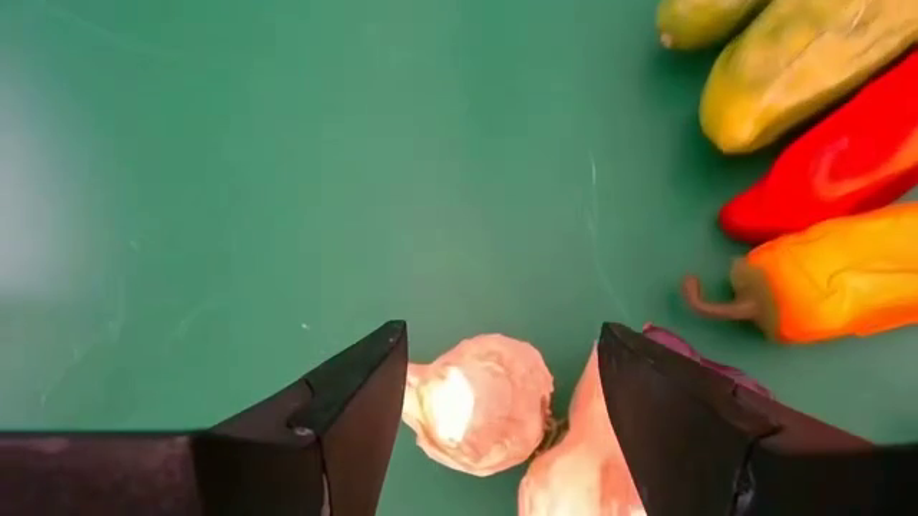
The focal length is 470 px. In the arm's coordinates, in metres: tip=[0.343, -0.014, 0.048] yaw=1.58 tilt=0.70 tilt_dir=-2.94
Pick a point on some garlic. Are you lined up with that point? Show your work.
Garlic: at (481, 402)
Going straight down, the gripper lands at: (511, 357)
Error right in the image: about -0.009 m
Error up in the image: about -0.012 m
Image right, in the arm's axes = (cos(yaw), sin(yaw)) = (cos(1.58), sin(1.58)) = (-0.009, 1.000)
Image up, in the arm's axes = (-sin(yaw), cos(yaw)) = (-1.000, -0.009)
Move = error right * image right + error up * image up = -0.009 * (-0.009, 1.000) + (-0.012) * (-1.000, -0.009) = (0.012, -0.009) m
New position = tip + move = (0.343, -0.014) + (0.012, -0.009) = (0.355, -0.023) m
Length of the move = sqrt(0.012^2 + (-0.009)^2) = 0.015 m
Lined up (within 0.02 m)? 0.015 < 0.02, so yes
